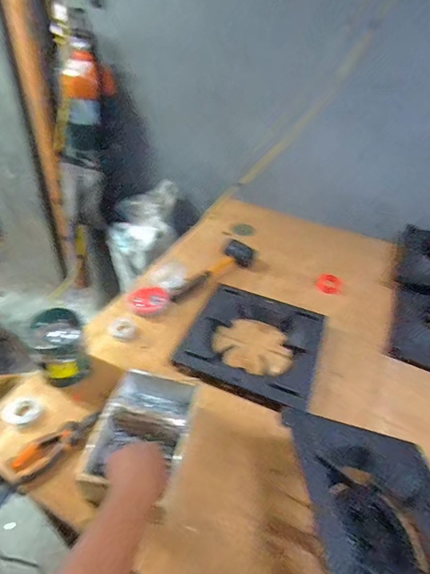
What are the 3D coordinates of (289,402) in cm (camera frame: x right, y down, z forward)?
(14.8, 23.0, 70.7)

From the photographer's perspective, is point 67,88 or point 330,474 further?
point 67,88

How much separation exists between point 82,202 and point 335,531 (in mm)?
1456

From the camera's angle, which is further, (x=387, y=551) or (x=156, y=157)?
(x=156, y=157)

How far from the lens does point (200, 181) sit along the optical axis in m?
1.549

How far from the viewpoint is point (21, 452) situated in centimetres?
56.9

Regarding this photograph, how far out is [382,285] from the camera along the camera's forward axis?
1207mm

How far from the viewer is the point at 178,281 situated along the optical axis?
38.82 inches

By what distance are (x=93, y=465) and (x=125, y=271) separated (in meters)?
1.089

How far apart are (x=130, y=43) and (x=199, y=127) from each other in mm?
391

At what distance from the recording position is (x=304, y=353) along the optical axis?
82.5 centimetres

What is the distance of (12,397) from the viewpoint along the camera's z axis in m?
0.672

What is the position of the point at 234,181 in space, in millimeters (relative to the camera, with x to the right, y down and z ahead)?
(78, -441, 1479)

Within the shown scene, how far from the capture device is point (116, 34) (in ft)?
4.296

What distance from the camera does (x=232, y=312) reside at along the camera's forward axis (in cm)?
92.4

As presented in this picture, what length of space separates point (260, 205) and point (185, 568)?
1.324m

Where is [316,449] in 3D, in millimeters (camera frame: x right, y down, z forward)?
(152, 246, 536)

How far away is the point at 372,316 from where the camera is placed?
1040 millimetres

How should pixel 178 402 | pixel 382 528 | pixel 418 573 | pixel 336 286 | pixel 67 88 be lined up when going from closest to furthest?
pixel 418 573, pixel 382 528, pixel 178 402, pixel 336 286, pixel 67 88

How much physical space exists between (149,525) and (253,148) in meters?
1.204

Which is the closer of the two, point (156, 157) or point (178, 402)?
point (178, 402)

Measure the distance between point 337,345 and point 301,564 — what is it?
48.6 cm

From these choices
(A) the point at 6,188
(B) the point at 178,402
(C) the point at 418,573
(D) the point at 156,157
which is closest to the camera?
(C) the point at 418,573
